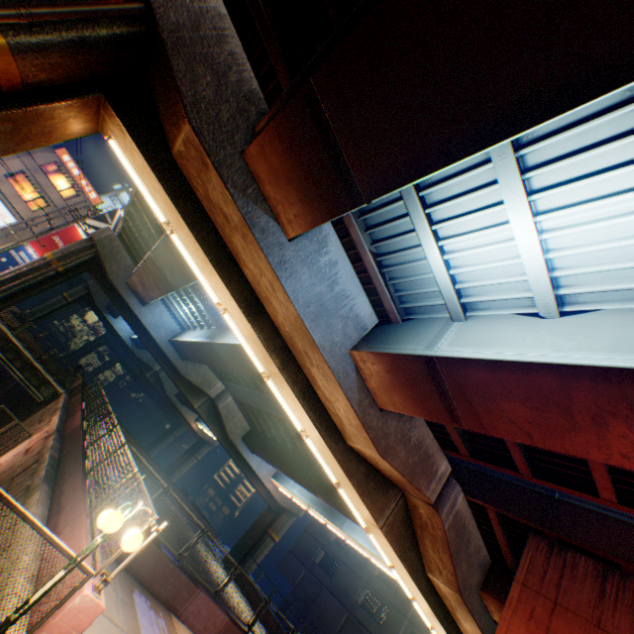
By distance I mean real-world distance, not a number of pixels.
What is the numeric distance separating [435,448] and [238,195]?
983 cm

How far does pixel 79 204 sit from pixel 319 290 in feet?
119

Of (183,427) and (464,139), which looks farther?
(183,427)

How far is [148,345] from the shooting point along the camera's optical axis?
26.5 meters

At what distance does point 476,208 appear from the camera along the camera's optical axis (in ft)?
19.5

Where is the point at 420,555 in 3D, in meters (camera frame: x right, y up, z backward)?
(3.99, -9.17, -12.20)

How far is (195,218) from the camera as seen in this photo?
303 inches

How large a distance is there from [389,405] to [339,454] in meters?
2.59

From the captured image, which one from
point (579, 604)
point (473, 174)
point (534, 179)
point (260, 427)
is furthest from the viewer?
point (260, 427)

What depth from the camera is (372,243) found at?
316 inches

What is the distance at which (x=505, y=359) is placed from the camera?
546cm

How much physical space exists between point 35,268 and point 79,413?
12.2m

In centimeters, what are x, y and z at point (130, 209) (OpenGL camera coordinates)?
(-1130, 651, -1919)

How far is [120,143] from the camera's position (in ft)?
24.6

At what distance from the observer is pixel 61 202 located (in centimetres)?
3200

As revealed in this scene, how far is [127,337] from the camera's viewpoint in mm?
46938

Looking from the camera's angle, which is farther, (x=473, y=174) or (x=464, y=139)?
(x=473, y=174)

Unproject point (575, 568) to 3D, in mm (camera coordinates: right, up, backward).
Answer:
(6939, -6752, -8523)

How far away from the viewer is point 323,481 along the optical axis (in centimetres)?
2009

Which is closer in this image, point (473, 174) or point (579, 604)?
point (473, 174)

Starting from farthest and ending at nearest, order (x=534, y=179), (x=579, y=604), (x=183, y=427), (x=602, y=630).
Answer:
(x=183, y=427) > (x=579, y=604) > (x=602, y=630) > (x=534, y=179)

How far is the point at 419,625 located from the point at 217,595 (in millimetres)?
28358

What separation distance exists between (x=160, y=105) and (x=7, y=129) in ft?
9.45
